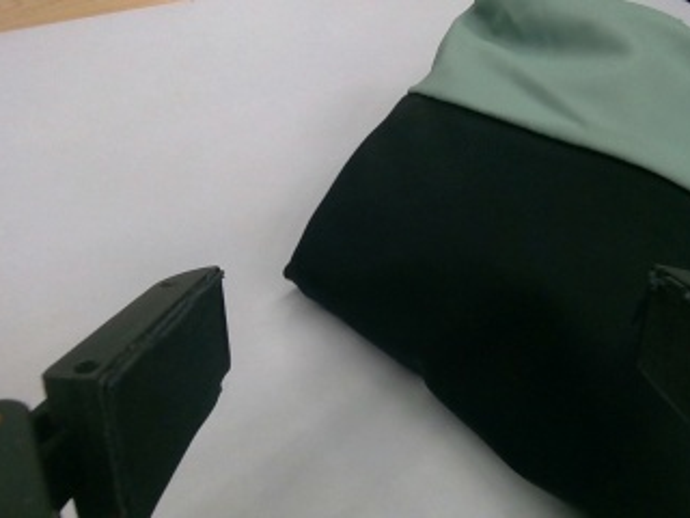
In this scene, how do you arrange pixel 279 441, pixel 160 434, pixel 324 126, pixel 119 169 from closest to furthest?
pixel 160 434 → pixel 279 441 → pixel 119 169 → pixel 324 126

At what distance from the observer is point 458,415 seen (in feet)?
0.515

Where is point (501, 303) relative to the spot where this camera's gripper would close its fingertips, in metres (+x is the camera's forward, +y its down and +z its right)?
(0.032, 0.007, 0.030)

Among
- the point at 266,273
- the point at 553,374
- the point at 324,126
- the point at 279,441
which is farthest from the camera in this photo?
the point at 324,126

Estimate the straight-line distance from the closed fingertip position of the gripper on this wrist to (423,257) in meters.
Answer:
0.045

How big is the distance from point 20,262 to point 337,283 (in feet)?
0.403

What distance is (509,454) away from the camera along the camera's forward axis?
0.140 metres

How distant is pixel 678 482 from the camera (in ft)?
0.353

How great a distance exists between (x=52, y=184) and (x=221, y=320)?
16.2 centimetres

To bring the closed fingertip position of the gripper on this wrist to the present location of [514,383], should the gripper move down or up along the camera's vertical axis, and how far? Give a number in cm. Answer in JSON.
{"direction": "down", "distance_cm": 3.0}

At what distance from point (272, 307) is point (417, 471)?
0.079 meters

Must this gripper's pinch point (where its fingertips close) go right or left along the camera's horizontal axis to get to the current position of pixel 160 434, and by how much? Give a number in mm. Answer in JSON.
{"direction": "left", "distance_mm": 48}

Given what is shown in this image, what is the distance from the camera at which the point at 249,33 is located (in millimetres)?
303

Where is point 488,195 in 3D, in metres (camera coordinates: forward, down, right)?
(0.168, -0.023, 0.053)

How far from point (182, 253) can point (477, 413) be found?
12.9 centimetres

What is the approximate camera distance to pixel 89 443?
6.3 centimetres

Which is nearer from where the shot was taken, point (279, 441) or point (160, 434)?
point (160, 434)

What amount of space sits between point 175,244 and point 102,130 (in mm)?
84

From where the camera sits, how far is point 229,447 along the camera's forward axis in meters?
0.151

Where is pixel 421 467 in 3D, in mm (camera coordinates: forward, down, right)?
(149, 67, 25)

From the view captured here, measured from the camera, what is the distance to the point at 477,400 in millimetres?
145

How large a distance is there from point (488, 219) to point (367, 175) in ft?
0.155

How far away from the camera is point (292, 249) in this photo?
0.656 ft

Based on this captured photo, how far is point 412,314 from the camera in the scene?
15.3 cm

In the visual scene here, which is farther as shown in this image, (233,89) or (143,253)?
(233,89)

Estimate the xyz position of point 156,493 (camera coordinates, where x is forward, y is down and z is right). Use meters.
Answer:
(0.073, 0.035, -0.028)

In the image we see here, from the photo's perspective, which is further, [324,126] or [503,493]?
[324,126]
